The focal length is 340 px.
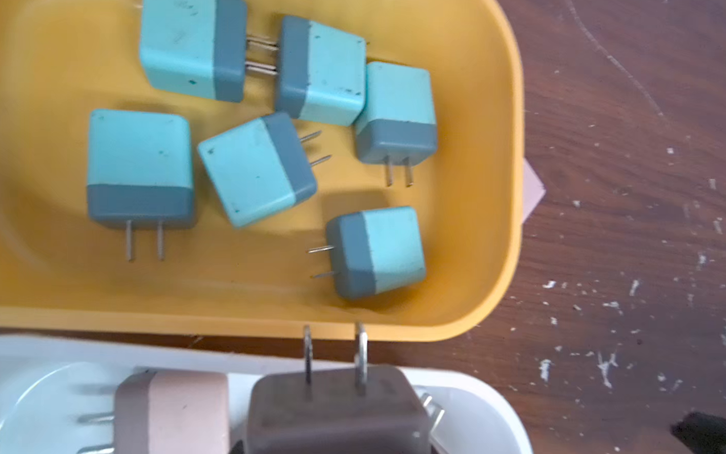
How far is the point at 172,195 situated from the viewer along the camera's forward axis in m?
0.15

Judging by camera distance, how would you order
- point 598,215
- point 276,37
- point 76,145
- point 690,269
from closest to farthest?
point 76,145 < point 276,37 < point 598,215 < point 690,269

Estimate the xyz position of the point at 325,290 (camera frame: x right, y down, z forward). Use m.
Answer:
(-0.021, 0.034, 0.190)

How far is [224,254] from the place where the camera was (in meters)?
0.17

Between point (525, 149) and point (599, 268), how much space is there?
0.10 meters

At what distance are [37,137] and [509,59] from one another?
0.742 ft

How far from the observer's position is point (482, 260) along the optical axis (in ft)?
0.56

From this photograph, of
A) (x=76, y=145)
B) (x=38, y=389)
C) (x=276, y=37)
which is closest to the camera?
(x=38, y=389)

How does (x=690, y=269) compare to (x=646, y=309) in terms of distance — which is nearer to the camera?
(x=646, y=309)

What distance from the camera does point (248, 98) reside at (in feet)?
0.62

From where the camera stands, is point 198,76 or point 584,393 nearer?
point 198,76

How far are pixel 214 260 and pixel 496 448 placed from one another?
158 mm

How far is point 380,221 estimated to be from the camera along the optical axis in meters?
0.18

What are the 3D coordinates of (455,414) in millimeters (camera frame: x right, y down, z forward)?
(46, 89, 174)

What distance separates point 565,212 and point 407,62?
0.16m

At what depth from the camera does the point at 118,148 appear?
14.1 centimetres

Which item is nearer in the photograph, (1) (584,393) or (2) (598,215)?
(1) (584,393)

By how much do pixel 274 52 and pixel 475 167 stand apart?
0.397 feet

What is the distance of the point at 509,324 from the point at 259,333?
18.4 cm

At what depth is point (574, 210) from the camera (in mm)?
278

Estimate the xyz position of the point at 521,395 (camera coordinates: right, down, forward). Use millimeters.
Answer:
(105, 106, 236)

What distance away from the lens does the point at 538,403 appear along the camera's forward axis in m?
0.24

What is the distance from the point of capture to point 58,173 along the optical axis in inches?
5.96
